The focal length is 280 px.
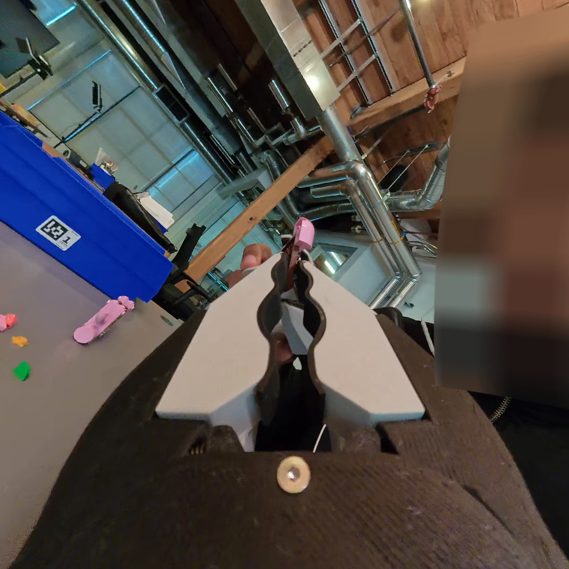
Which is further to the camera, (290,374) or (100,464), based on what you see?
(290,374)

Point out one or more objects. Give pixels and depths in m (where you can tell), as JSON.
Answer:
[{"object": "pink assembly", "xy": [102, 320], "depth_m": 0.280}, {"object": "dark brown Lego plate", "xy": [295, 253]}, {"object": "pink brick", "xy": [304, 234], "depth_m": 0.145}, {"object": "blue bin", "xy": [57, 213], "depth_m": 0.394}]

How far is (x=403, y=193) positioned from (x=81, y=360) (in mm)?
3105

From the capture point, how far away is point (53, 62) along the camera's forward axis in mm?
5091

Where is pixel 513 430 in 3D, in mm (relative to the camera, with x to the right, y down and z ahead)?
(206, 132, 237)

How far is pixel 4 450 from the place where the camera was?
144 mm

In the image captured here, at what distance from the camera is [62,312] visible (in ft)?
0.99

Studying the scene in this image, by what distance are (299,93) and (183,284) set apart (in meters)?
2.11

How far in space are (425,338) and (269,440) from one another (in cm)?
24.7

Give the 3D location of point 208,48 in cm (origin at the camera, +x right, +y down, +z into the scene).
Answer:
(-107.8, -340.7, 408.9)

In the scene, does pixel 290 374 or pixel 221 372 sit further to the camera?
pixel 290 374

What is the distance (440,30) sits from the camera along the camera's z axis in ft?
7.06

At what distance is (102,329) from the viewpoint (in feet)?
0.95

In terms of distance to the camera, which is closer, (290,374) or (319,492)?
(319,492)

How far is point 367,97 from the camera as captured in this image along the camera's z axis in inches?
119.50

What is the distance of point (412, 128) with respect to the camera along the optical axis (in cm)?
294.7

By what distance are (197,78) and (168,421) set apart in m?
5.32

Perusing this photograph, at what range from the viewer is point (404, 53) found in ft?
8.15
